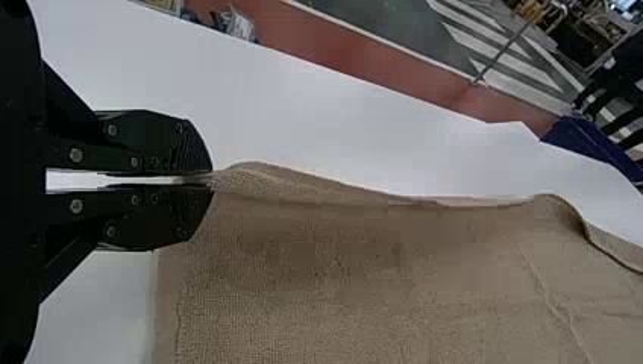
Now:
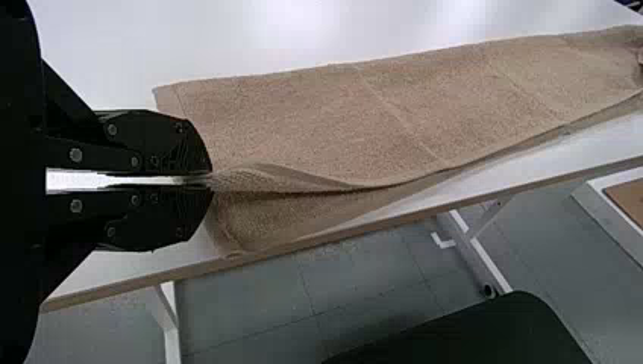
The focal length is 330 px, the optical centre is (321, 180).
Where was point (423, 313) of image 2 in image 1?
out of view
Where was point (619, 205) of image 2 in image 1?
out of view
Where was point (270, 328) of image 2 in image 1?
out of view
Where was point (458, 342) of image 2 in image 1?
out of view
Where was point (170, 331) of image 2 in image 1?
out of view
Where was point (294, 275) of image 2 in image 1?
out of view
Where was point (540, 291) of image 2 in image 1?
out of view
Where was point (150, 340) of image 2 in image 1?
out of view
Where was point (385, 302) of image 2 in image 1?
out of view
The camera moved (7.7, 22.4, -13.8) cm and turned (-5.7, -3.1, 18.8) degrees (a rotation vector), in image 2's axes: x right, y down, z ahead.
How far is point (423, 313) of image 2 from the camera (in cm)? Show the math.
In image 1: out of view, so can't triangulate
Estimated depth: about 102.2 cm
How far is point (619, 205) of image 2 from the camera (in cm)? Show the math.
In image 1: out of view, so can't triangulate
Estimated depth: about 130.3 cm
